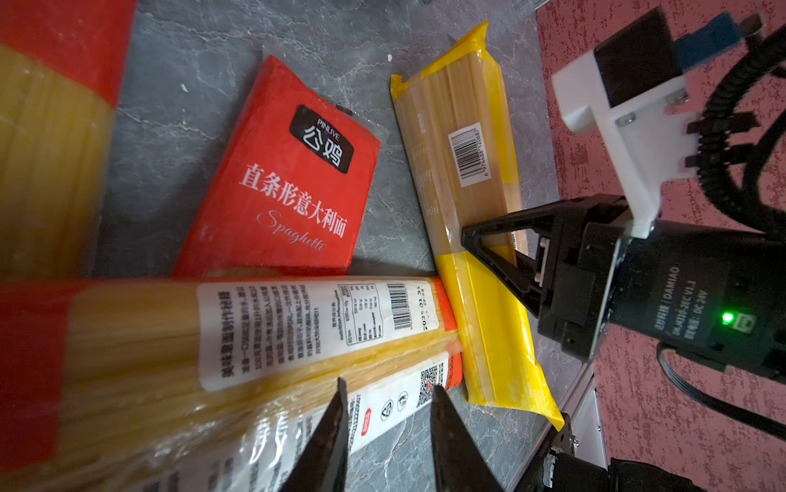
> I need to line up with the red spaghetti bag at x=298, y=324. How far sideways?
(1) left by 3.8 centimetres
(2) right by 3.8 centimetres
1
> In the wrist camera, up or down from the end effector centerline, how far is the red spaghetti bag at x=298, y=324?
up by 0.6 centimetres
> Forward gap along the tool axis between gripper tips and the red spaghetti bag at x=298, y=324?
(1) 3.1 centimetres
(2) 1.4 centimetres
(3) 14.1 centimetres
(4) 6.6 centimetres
1
